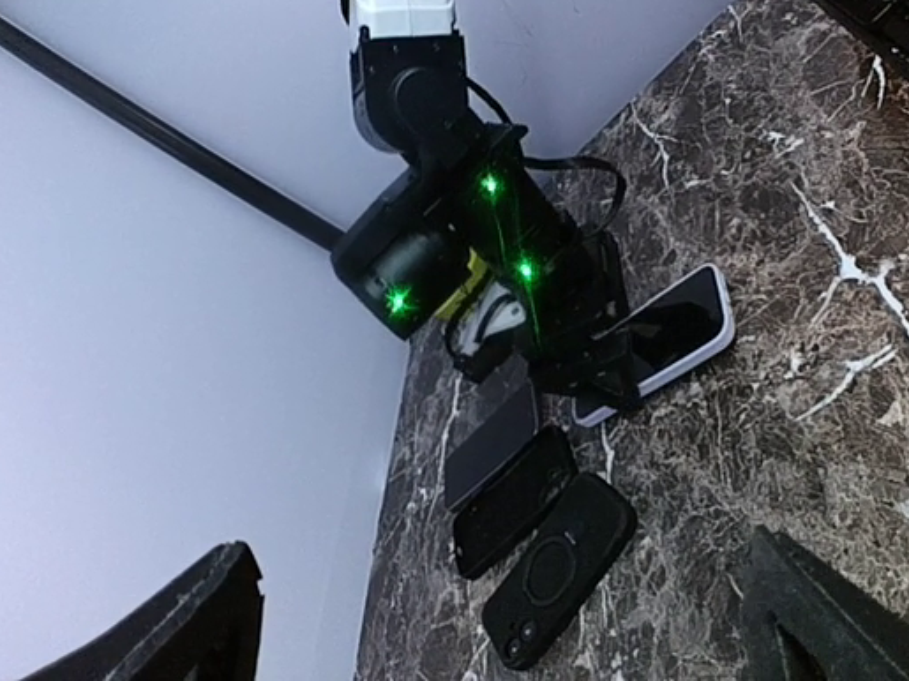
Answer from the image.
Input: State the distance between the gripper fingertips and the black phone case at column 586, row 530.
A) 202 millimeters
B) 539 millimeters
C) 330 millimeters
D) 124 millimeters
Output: C
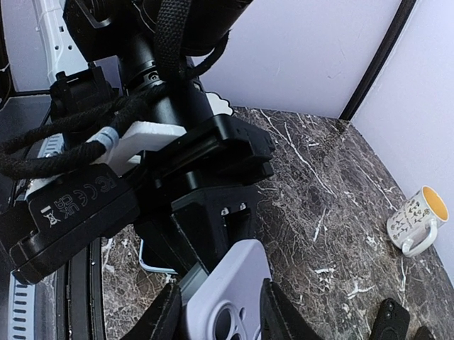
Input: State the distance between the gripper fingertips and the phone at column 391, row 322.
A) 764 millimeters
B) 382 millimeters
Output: B
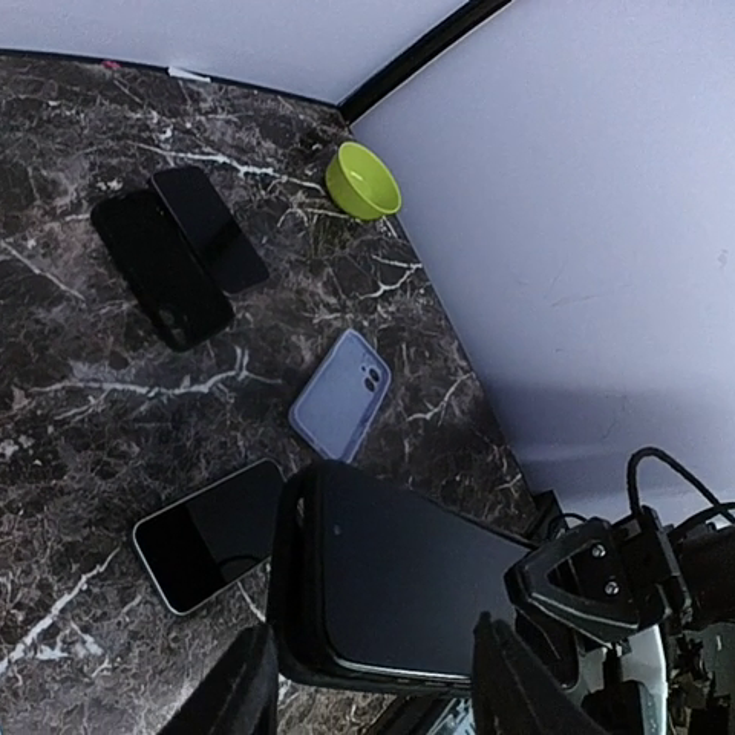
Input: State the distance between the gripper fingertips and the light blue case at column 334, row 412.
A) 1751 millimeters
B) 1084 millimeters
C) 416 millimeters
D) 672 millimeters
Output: C
